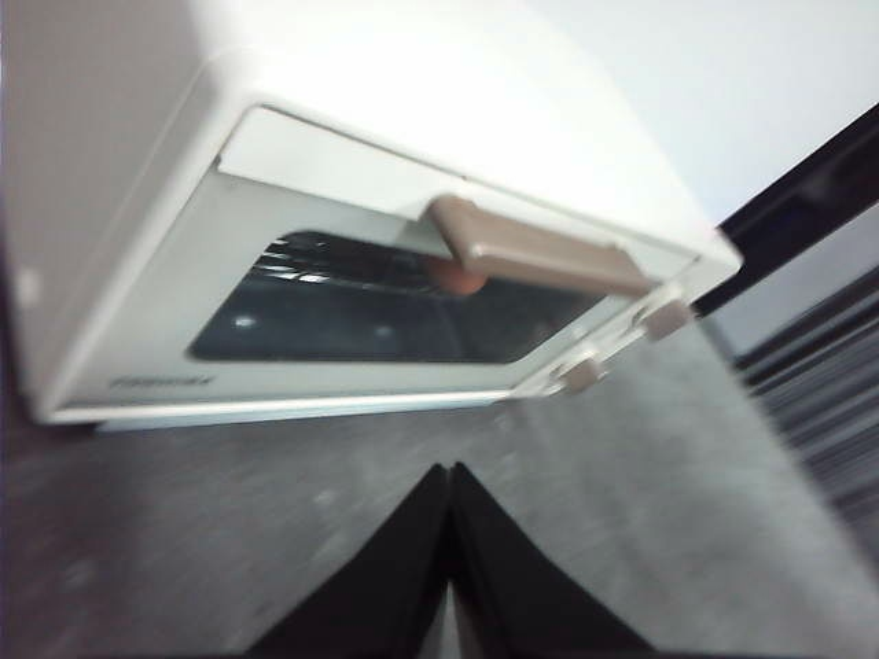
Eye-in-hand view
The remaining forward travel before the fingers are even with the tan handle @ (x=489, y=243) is 0.11 metres.
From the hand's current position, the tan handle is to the right.
